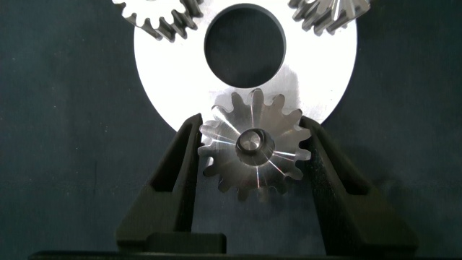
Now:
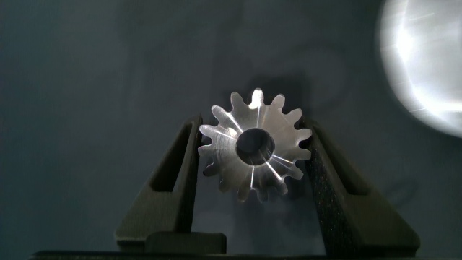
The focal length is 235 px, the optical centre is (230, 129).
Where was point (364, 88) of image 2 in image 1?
[167, 133]
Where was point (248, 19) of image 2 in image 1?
[37, 103]
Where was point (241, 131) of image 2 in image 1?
moved
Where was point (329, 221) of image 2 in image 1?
on the gripper
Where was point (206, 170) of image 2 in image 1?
on the gripper
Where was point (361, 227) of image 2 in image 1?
on the gripper
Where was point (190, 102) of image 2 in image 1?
[17, 194]
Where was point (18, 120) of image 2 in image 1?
out of view
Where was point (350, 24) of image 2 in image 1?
[129, 80]
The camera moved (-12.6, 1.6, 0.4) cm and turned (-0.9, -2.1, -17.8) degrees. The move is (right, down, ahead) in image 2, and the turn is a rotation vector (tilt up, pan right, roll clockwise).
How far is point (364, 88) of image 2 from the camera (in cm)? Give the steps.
Match in image 1: (167, 133)
Lens distortion: small
With the camera's turn undone = (167, 133) rotated by (0.9, 2.1, 17.8) degrees = (178, 111)
Shift in x = 178 − 364 = -186 px
Pixels from centre = 178 − 230 = -52 px
Depth = (focal length × move right − pixels from centre × move ahead) ÷ shift = (235 × (-12.6) − (-52) × 0.4) ÷ (-186) = (-2961 − (-20.8)) ÷ (-186) = -2940.2 ÷ (-186) = 15.8 cm
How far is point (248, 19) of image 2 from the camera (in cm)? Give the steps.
Match in image 1: (37, 103)
Lens distortion: small
With the camera's turn undone = (37, 103) rotated by (0.9, 2.1, 17.8) degrees = (67, 45)
Shift in x = 67 − 248 = -181 px
Pixels from centre = 67 − 230 = -163 px
Depth = (focal length × move right − pixels from centre × move ahead) ÷ shift = (235 × (-12.6) − (-163) × 0.4) ÷ (-181) = (-2961 − (-65.2)) ÷ (-181) = -2895.8 ÷ (-181) = 16.0 cm
